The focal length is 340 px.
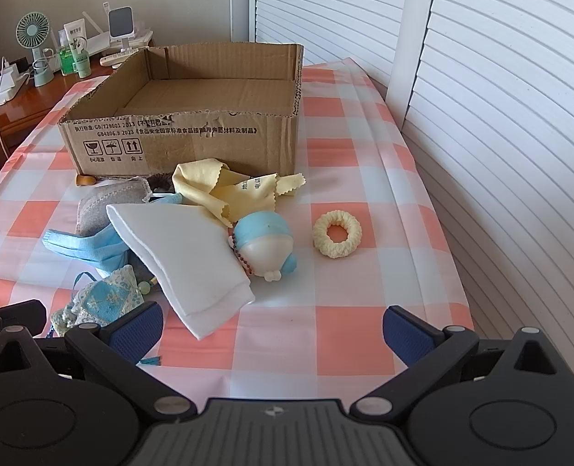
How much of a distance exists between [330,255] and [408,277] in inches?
2.75

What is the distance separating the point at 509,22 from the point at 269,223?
343 millimetres

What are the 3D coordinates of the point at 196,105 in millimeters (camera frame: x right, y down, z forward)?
(-124, -175, 438)

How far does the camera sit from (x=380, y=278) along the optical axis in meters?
0.275

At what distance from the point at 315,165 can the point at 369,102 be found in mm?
192

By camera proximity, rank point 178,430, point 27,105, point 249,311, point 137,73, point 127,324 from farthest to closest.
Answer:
point 27,105, point 137,73, point 249,311, point 127,324, point 178,430

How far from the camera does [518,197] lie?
345 mm

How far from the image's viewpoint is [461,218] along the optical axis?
45.0 centimetres

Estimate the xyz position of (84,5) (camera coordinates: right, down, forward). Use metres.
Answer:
(-0.623, -0.707, 0.751)

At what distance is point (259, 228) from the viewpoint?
0.833 feet

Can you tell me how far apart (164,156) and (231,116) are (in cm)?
8.7

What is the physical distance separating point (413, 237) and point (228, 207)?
0.561 feet

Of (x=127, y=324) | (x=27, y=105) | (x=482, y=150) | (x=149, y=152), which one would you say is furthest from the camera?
(x=27, y=105)

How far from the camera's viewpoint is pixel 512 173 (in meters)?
0.343

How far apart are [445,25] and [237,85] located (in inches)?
12.48

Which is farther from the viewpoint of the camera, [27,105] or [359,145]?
[27,105]

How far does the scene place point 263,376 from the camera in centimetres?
21.5

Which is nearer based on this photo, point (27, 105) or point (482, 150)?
point (482, 150)

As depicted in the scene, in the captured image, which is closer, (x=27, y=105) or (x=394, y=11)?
(x=394, y=11)

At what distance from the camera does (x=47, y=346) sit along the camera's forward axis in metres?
0.073

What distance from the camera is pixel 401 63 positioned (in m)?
0.450

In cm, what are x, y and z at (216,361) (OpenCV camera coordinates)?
(-4.7, 8.8, 22.0)

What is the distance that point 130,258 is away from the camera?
0.831 feet
